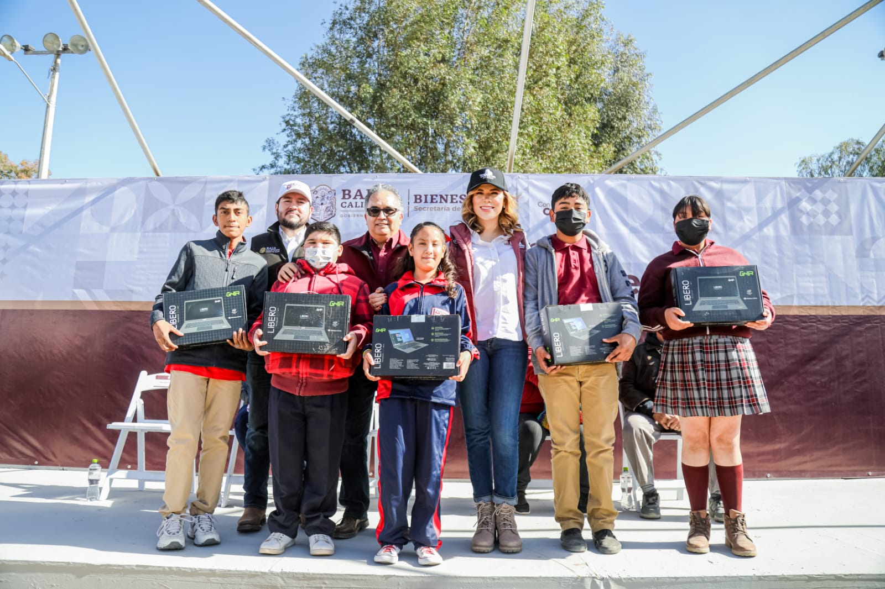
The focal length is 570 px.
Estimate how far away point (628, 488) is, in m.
3.975
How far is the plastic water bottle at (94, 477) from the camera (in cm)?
403.5
